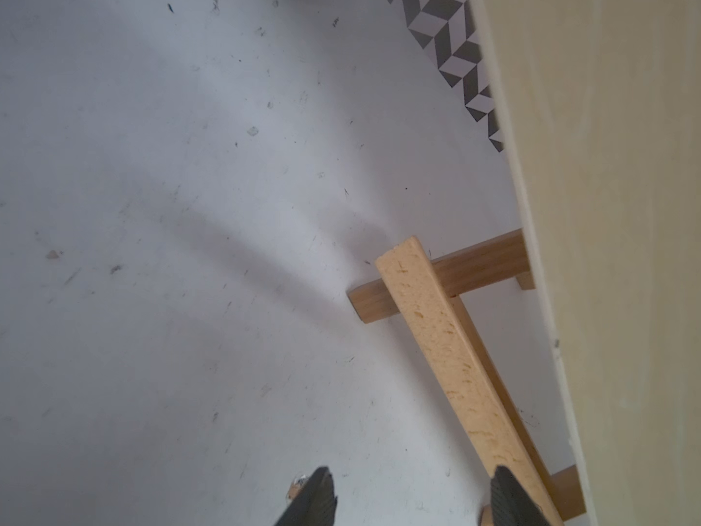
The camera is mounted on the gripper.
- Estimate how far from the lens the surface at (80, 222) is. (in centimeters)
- Roughly 12.1 centimeters from the viewpoint.
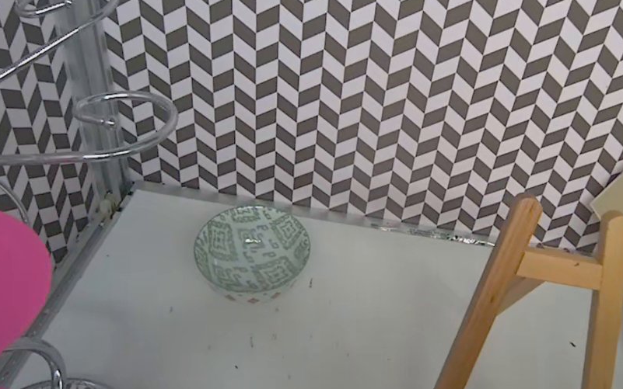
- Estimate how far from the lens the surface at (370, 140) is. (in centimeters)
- Roughly 65.2 centimeters from the viewpoint.
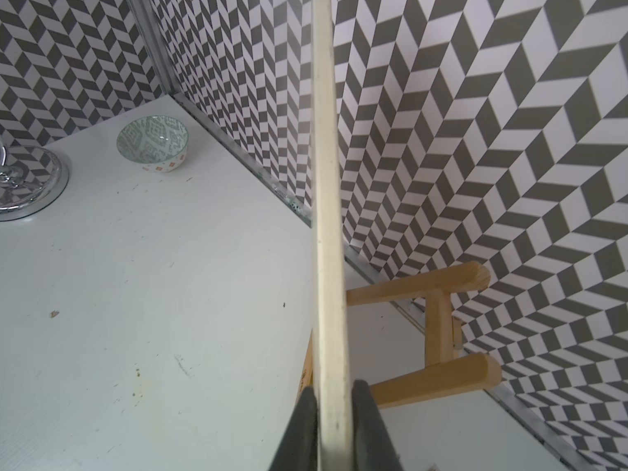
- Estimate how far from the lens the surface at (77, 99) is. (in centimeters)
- Roughly 56.2 centimeters from the viewpoint.
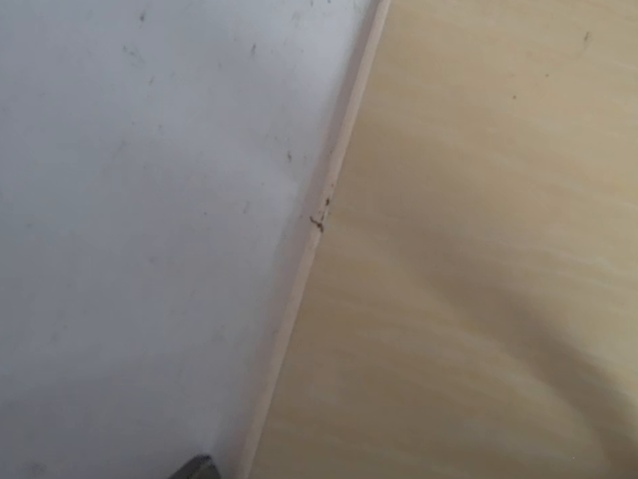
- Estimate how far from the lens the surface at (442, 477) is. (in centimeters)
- Roughly 9.9 centimeters from the viewpoint.
